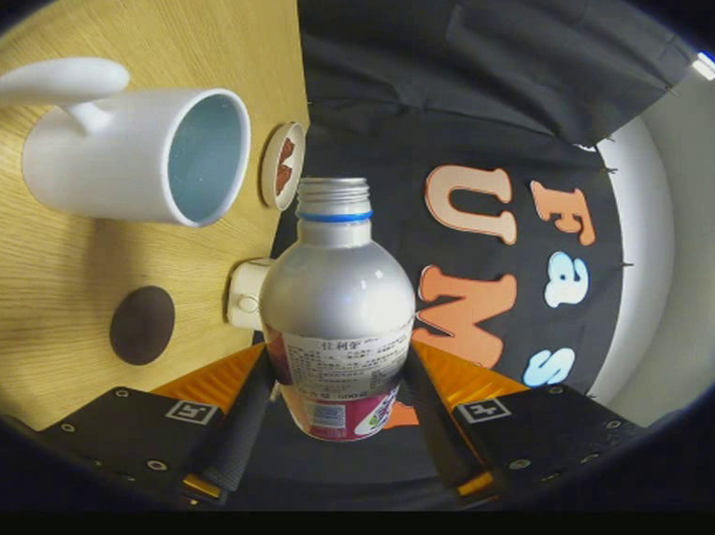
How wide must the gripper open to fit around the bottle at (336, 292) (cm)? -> 6
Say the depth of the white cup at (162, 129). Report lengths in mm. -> 83
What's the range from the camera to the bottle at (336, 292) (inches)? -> 4
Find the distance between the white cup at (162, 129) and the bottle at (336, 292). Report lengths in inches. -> 3
